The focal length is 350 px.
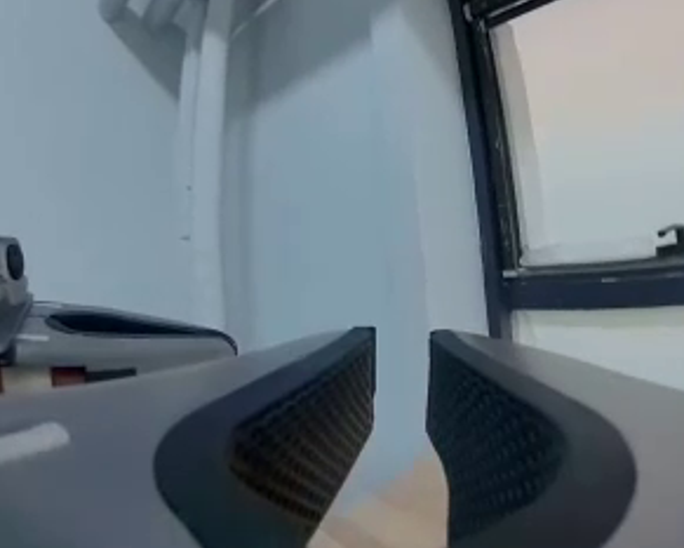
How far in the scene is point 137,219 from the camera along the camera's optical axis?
1324 mm

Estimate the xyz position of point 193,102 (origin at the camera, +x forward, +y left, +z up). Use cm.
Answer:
(104.0, 49.8, 51.8)

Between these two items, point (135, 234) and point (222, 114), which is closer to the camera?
point (222, 114)

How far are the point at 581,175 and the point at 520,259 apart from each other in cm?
25.3

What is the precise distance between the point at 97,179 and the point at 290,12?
3.044 feet

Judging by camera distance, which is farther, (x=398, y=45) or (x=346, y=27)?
(x=346, y=27)

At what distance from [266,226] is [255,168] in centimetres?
21.1

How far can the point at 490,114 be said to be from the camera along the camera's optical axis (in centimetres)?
76.4

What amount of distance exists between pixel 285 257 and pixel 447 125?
0.60m

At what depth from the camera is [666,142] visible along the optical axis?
0.52m

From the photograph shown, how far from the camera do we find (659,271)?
0.56 m

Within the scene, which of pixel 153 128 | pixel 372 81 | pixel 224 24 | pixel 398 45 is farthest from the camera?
pixel 153 128

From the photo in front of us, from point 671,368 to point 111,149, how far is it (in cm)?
183.1

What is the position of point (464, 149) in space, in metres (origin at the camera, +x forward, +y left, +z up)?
(0.784, -0.293, 0.293)

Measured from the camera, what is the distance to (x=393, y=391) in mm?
803

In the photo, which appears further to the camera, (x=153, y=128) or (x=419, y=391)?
(x=153, y=128)

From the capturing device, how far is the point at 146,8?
1.13 m

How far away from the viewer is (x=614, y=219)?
2.103 ft

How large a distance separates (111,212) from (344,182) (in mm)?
962

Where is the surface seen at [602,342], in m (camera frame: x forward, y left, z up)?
(0.704, -0.579, -0.192)

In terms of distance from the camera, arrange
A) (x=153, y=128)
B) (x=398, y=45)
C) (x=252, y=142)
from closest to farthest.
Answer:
(x=398, y=45), (x=252, y=142), (x=153, y=128)

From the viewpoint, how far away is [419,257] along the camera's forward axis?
0.68m

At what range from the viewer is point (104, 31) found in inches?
44.05
